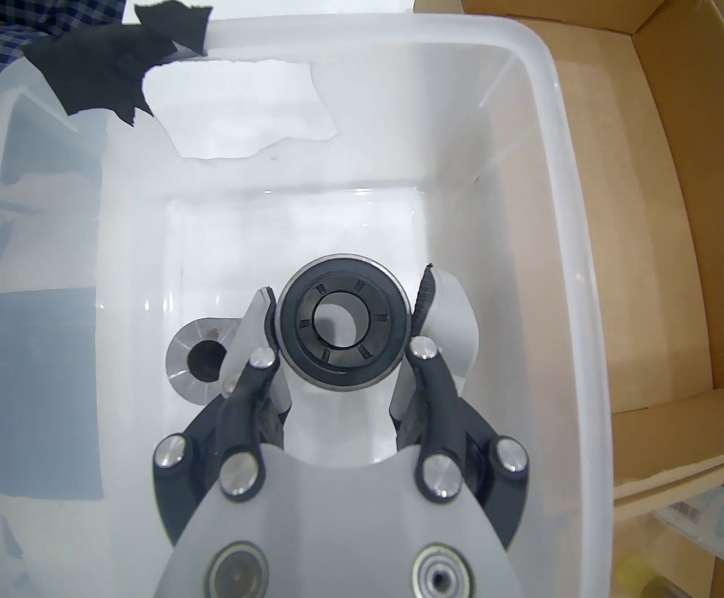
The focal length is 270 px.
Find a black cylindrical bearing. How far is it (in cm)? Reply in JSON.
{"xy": [360, 364], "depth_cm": 9.8}
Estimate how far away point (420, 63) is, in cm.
9.4
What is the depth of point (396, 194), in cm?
17.9
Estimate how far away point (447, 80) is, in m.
0.102
